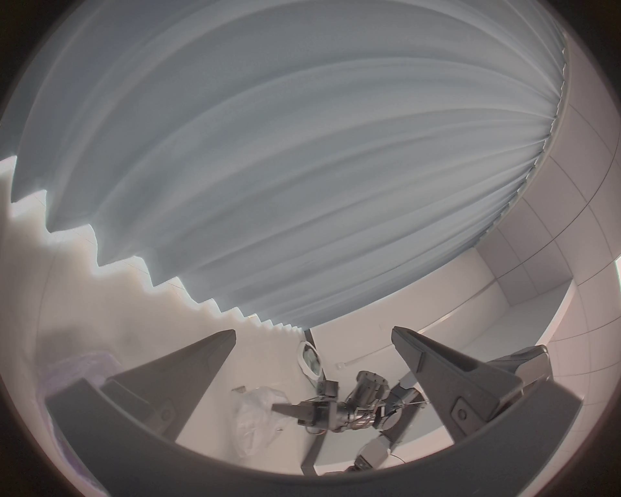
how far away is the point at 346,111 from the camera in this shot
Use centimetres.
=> approximately 23 centimetres
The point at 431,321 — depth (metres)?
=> approximately 1.62 metres
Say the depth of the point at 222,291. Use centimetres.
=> approximately 61 centimetres
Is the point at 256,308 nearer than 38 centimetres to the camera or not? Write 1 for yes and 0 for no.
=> 0
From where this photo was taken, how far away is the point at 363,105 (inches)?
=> approximately 9 inches
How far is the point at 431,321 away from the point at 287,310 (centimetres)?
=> approximately 174 centimetres
